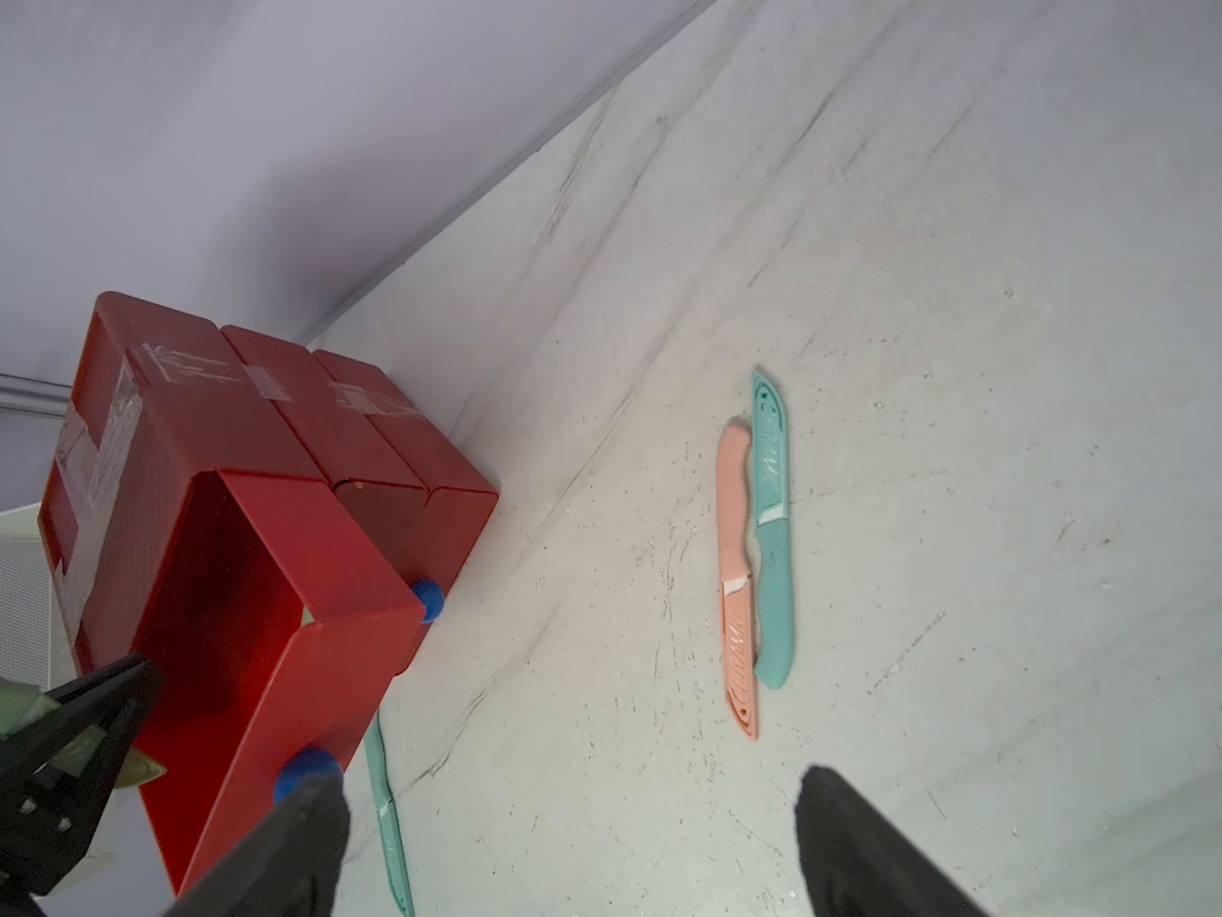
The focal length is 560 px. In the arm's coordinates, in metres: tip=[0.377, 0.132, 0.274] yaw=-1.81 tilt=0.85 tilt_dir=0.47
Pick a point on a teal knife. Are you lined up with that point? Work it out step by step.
Teal knife: pixel (772, 522)
Spot straight below the gripper: (848, 645)
Error right in the picture: about -0.034 m
Error up in the picture: about 0.063 m
Picture right, in the arm's axes = (cos(yaw), sin(yaw)) = (cos(-1.81), sin(-1.81)) = (-0.237, -0.972)
Picture up, in the arm's axes = (-sin(yaw), cos(yaw)) = (0.972, -0.237)
Move = error right * picture right + error up * picture up = -0.034 * (-0.237, -0.972) + 0.063 * (0.972, -0.237) = (0.069, 0.018) m
New position = tip + move = (0.377, 0.132) + (0.069, 0.018) = (0.446, 0.150) m
Distance to move = sqrt(0.069^2 + 0.018^2) = 0.071 m
Lined up (within 0.02 m)? 0.071 >= 0.02, so no
